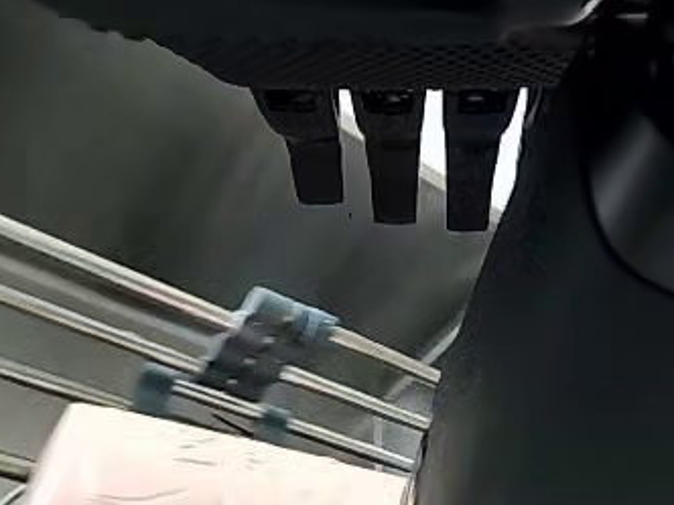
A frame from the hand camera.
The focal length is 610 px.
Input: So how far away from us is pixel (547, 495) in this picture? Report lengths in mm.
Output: ~69 mm
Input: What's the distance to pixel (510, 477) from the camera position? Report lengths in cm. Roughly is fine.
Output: ~7 cm
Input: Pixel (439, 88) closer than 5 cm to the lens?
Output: No
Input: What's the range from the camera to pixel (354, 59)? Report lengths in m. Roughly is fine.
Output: ~0.08 m
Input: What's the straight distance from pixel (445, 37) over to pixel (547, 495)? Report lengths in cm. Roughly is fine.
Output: ~5 cm
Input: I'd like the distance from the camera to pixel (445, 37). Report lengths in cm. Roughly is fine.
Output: ~6 cm
